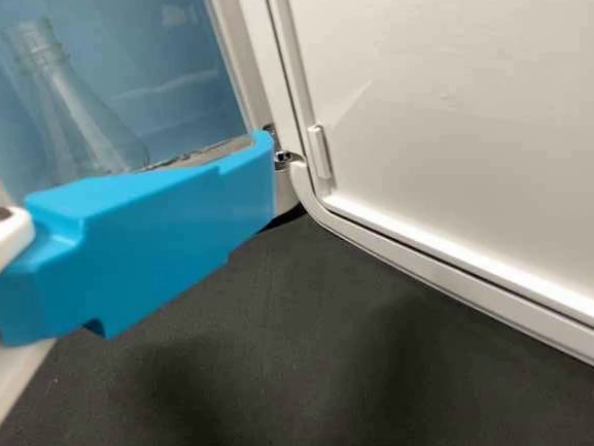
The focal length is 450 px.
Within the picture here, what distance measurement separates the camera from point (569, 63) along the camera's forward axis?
0.144m

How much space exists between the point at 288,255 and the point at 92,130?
0.899ft

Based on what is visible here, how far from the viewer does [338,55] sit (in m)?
0.223

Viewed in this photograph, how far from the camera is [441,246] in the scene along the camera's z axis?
23.2 cm

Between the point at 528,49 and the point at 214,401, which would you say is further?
the point at 214,401

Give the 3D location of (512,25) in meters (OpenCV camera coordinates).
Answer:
(0.072, -0.066, 0.151)

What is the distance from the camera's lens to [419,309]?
9.78 inches

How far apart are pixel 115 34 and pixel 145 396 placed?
352 mm

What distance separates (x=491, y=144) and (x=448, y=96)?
0.026 m

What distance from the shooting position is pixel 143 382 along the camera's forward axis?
0.254 metres

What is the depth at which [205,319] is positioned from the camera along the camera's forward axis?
28.2cm

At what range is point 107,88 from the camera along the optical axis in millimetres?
459

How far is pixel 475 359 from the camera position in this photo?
216mm

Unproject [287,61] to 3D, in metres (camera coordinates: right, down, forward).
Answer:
(-0.005, -0.089, 0.248)

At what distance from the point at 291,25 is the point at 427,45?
0.085 metres

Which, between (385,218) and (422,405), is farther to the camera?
(385,218)

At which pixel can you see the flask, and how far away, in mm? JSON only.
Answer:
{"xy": [57, 101], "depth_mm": 442}

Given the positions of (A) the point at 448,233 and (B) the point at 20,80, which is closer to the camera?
(A) the point at 448,233
